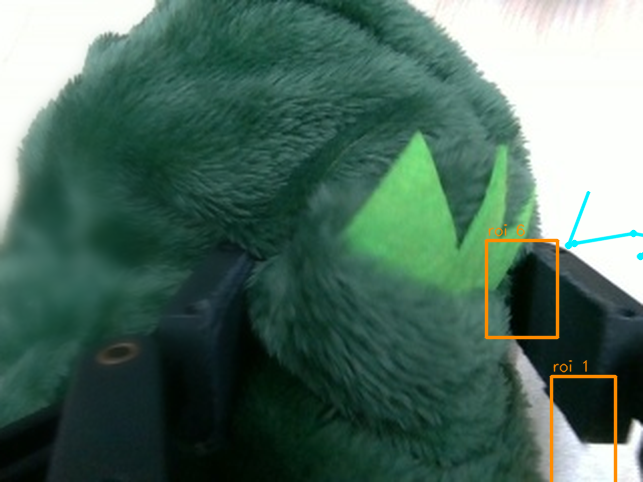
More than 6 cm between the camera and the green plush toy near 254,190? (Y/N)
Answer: Y
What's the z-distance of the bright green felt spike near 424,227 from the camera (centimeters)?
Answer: roughly 7 cm
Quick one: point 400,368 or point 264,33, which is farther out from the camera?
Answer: point 264,33
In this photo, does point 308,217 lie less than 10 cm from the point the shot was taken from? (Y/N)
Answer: Y
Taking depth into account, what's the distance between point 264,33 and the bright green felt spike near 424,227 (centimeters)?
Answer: roughly 5 cm
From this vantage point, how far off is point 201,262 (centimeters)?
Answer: roughly 9 cm
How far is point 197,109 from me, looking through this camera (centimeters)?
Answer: roughly 9 cm
